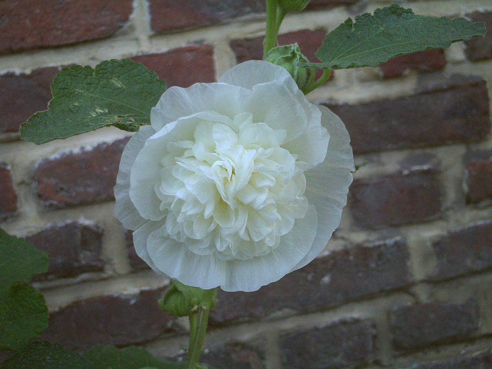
Q: So how far is the green leaf near (389,37) from the alcea rosea flower near (235,180)? Roughly is fine.
A: My estimate is 106 millimeters.
Q: need width of the alcea rosea flower near (235,180)
Roughly is fine.
A: roughly 103 millimeters
Q: The ruffled petal near (123,180) is how far from the camera? Roughly is fine.
A: Approximately 301 millimeters.
